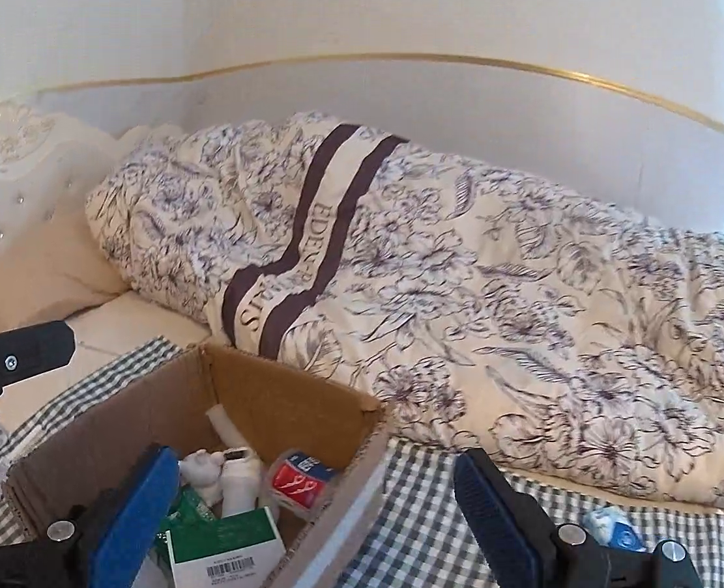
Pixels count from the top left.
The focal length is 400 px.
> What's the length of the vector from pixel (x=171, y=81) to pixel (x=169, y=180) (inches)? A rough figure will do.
I'd say 39 inches.
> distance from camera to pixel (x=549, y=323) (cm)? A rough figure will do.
It's roughly 55 centimeters from the lens.
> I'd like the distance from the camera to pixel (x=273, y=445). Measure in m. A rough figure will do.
Estimated at 0.41 meters.
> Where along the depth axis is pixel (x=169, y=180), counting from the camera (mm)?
Roughly 799 millimeters.
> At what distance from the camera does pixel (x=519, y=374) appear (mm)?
Depth: 467 millimeters.
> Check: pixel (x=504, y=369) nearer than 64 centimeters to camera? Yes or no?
Yes.
